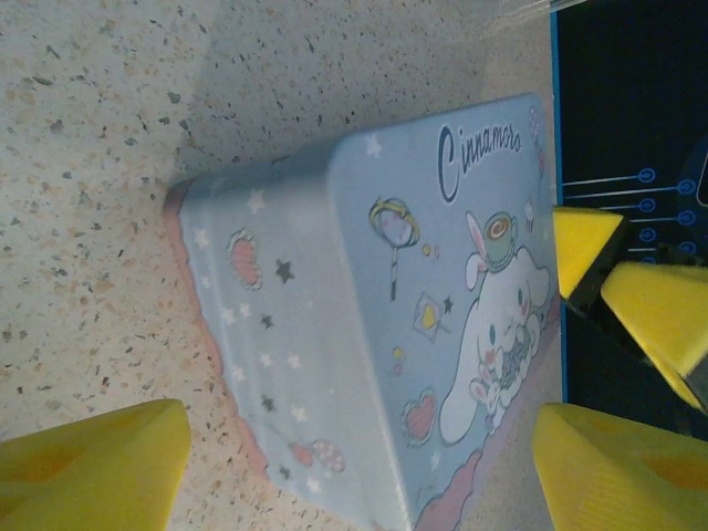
3D distance between point (x=189, y=261) and point (x=667, y=107)	59.7 centimeters.
depth order point (x=366, y=214) vs point (x=667, y=107) - farther	Point (x=667, y=107).
point (x=226, y=28) observed depth	15.9 centimeters.
point (x=274, y=102) range from camera	17.7 centimeters.
camera range to point (x=281, y=71)	18.0 centimeters.
measured depth of point (x=9, y=121)	10.9 centimeters.
